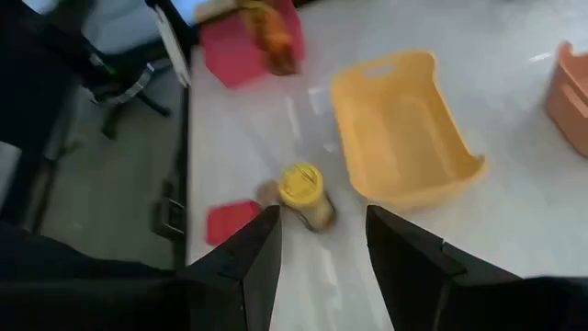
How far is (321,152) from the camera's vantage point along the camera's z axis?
1.506ft

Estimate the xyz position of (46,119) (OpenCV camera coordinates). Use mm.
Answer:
(-1752, -323, 2043)

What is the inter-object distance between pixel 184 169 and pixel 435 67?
1.383 feet

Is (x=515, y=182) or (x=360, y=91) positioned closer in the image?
(x=515, y=182)

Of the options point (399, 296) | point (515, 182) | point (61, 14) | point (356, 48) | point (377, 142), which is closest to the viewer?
point (399, 296)

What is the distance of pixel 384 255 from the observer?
88 millimetres

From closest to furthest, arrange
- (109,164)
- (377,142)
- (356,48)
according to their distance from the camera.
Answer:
1. (377,142)
2. (356,48)
3. (109,164)

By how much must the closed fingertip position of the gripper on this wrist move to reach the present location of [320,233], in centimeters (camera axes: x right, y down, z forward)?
(1.7, 7.0, 28.9)

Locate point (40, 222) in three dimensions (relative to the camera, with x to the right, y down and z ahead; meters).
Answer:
(-1.524, 0.331, 1.739)

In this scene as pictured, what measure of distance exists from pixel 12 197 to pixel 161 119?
0.942 metres

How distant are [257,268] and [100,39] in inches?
132.37

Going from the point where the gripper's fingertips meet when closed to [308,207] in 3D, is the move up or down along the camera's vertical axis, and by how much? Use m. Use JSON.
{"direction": "down", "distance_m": 0.025}

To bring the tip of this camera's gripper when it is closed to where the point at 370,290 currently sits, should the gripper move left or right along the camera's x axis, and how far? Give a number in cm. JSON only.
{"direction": "right", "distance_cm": 7.3}

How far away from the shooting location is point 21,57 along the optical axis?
6.375ft

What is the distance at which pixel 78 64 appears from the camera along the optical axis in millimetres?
674

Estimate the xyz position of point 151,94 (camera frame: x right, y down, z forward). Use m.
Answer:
(-1.027, -0.502, 2.056)

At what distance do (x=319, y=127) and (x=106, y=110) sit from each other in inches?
85.37

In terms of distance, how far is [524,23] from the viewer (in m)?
0.472

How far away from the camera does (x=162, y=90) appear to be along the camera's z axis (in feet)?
6.719

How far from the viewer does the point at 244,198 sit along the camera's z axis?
0.457 metres

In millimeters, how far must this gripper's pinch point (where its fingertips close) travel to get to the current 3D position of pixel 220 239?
260

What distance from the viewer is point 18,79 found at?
1.906 m

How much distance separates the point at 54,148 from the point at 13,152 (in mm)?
257

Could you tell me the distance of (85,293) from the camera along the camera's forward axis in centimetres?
3.5

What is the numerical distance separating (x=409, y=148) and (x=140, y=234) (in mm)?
1493

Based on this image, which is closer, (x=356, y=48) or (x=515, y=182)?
(x=515, y=182)

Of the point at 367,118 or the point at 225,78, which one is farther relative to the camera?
the point at 225,78
